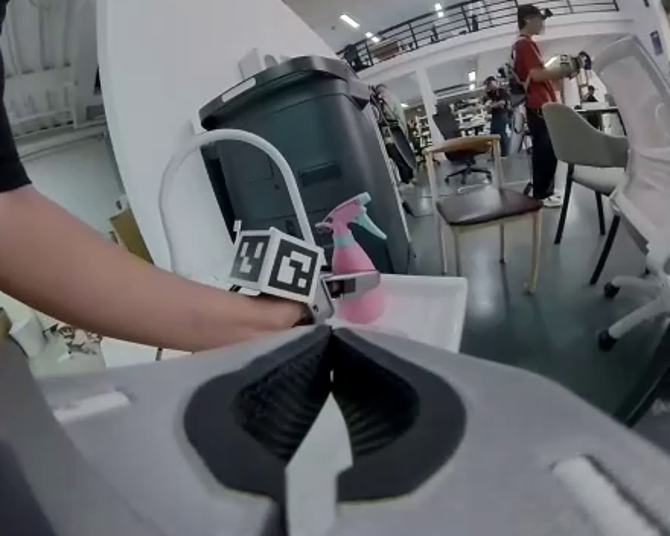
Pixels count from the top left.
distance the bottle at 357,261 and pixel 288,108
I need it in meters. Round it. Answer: A straight line from the bottle at 357,261 to pixel 288,108 would be 0.50 m long.
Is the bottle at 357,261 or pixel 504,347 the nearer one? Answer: Of the bottle at 357,261 and pixel 504,347, the one in front from the camera's view is the bottle at 357,261.
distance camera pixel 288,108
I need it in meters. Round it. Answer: The z-distance from the camera to pixel 288,108 is 0.54 m.
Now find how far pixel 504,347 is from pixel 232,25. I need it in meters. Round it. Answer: The distance separating pixel 232,25 and pixel 504,347 is roughly 3.16 m.
